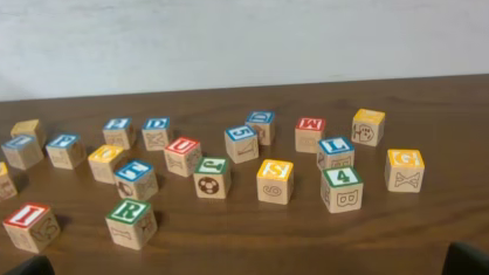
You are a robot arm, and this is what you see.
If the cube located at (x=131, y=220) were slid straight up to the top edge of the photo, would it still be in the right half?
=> no
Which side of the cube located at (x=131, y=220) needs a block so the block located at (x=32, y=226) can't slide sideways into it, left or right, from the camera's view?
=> left
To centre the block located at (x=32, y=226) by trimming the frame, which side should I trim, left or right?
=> right
